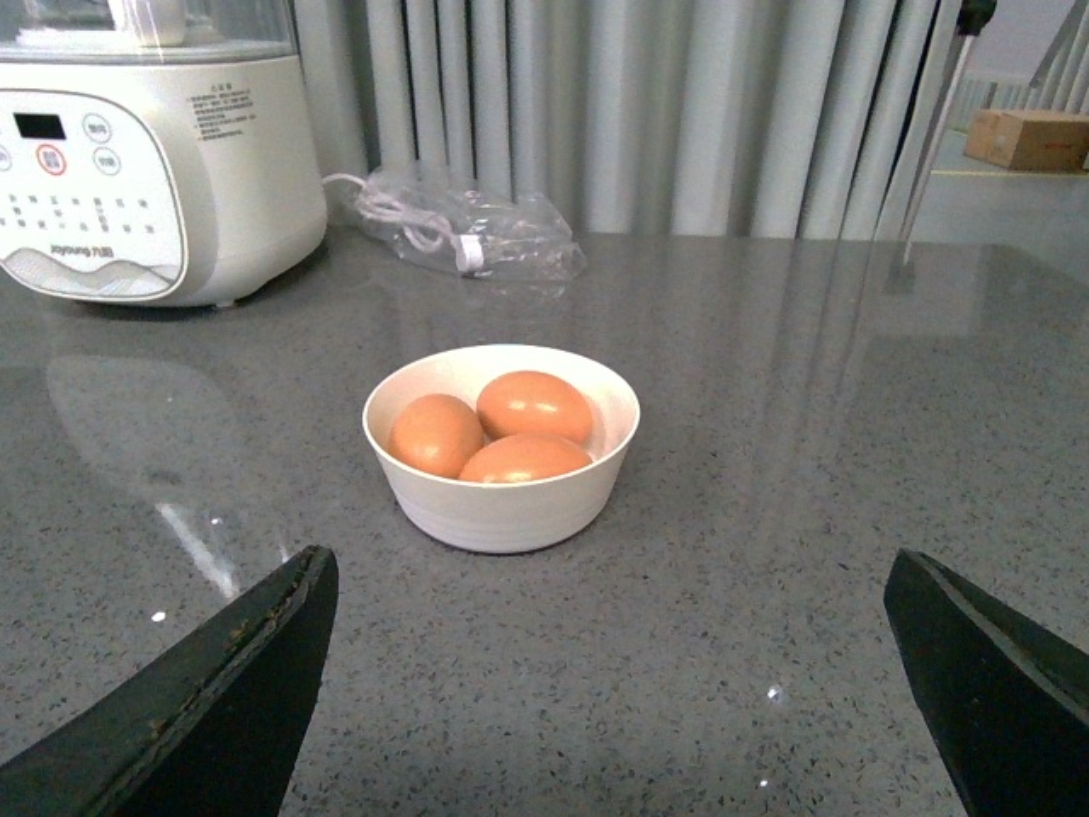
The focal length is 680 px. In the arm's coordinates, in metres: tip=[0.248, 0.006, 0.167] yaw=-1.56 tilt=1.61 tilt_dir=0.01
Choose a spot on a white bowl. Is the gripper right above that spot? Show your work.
White bowl: pixel (502, 511)
Spot straight below the gripper: below the image
Error right in the image ≈ -0.026 m
Error up in the image ≈ 0.130 m
Image right, in the arm's axes = (cos(yaw), sin(yaw)) = (cos(-1.56), sin(-1.56)) = (0.011, -1.000)
Image up, in the arm's axes = (-sin(yaw), cos(yaw)) = (1.000, 0.011)
Move = error right · image right + error up · image up = -0.026 · (0.011, -1.000) + 0.130 · (1.000, 0.011) = (0.130, 0.027) m
Target = tip + move = (0.248, 0.006) + (0.130, 0.027) = (0.378, 0.033) m
Distance to move = √(0.130² + 0.027²) = 0.133 m
Lined up (within 0.02 m)? 0.133 ≥ 0.02, so no
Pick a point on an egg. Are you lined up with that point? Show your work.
Egg: pixel (535, 405)
Spot straight below the gripper: below the image
Error right in the image ≈ -0.015 m
Error up in the image ≈ 0.201 m
Image right, in the arm's axes = (cos(yaw), sin(yaw)) = (cos(-1.56), sin(-1.56)) = (0.011, -1.000)
Image up, in the arm's axes = (-sin(yaw), cos(yaw)) = (1.000, 0.011)
Move = error right · image right + error up · image up = -0.015 · (0.011, -1.000) + 0.201 · (1.000, 0.011) = (0.201, 0.017) m
Target = tip + move = (0.248, 0.006) + (0.201, 0.017) = (0.449, 0.023) m
Distance to move = √(0.201² + 0.017²) = 0.202 m
Lined up (within 0.02 m)? 0.202 ≥ 0.02, so no
